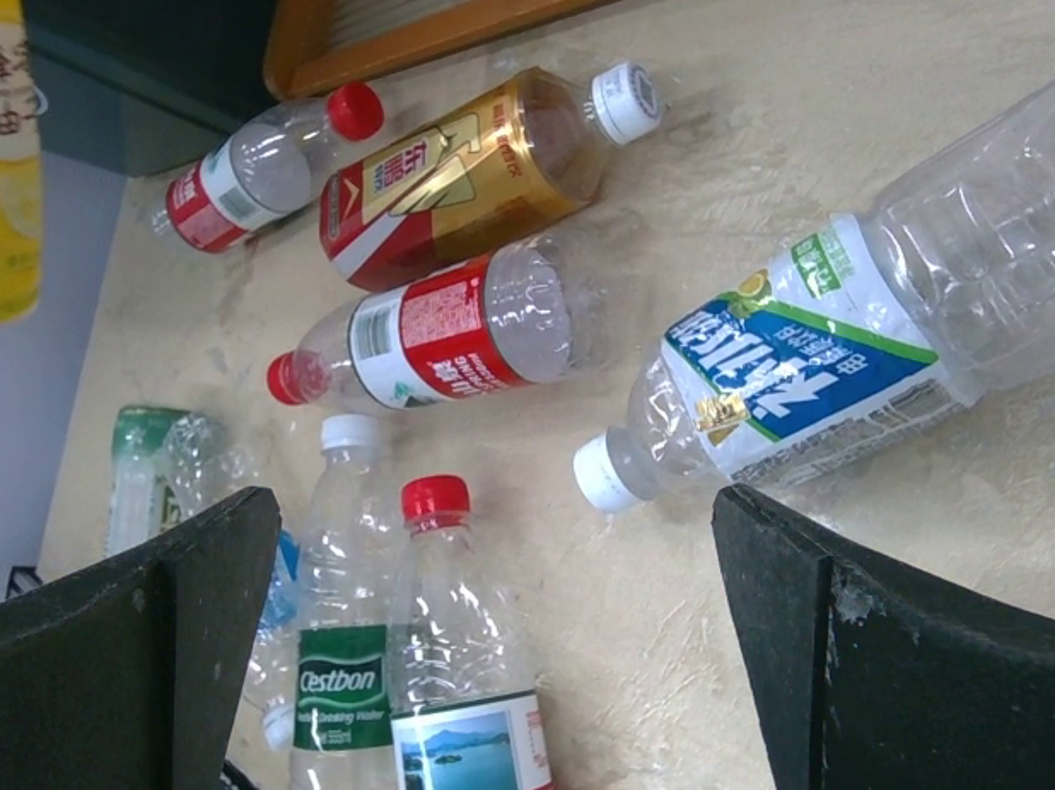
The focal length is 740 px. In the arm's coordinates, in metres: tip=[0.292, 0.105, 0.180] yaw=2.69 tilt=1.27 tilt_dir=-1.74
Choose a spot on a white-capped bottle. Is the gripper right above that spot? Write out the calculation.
White-capped bottle: pixel (1023, 251)
Going straight down, the gripper lands at: (802, 551)
Offset right in the picture ~ 0.088 m
Offset up in the picture ~ 0.065 m
Picture right, in the arm's axes = (cos(yaw), sin(yaw)) = (cos(2.69), sin(2.69)) = (-0.900, 0.436)
Picture up, in the arm's axes = (-sin(yaw), cos(yaw)) = (-0.436, -0.900)
Move = offset right * picture right + offset up * picture up = 0.088 * (-0.900, 0.436) + 0.065 * (-0.436, -0.900) = (-0.108, -0.020) m
Target = tip + move = (0.292, 0.105) + (-0.108, -0.020) = (0.184, 0.085) m
Length of the move = sqrt((-0.108)**2 + (-0.020)**2) = 0.110 m
Lined up (within 0.02 m)? 0.110 >= 0.02, so no
